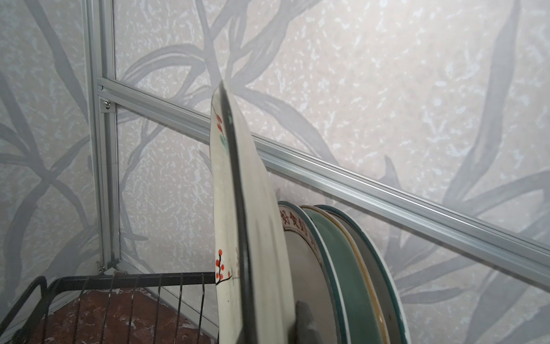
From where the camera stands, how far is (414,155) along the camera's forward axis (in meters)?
0.280

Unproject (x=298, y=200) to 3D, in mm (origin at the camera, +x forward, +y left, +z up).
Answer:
(359, -36, -42)

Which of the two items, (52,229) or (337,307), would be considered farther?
(52,229)

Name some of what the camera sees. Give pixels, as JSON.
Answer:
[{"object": "cream floral plate", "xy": [233, 222]}]

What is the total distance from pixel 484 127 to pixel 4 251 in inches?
29.25

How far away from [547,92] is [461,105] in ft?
0.218

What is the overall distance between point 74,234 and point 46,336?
0.589 feet

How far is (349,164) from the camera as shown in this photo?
1.032 ft

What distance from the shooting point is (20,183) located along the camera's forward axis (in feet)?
1.306

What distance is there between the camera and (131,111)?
45.4cm

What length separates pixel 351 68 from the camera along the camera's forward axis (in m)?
0.287

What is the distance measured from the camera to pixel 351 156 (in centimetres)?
31.1

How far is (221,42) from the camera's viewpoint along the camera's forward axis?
0.349 m

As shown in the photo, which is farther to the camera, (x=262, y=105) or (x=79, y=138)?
(x=79, y=138)

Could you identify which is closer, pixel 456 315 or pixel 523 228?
pixel 523 228

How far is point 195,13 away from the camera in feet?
1.164

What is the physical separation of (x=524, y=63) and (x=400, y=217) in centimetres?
18.0

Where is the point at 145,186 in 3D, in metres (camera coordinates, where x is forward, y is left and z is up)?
(0.490, 0.274, -0.029)
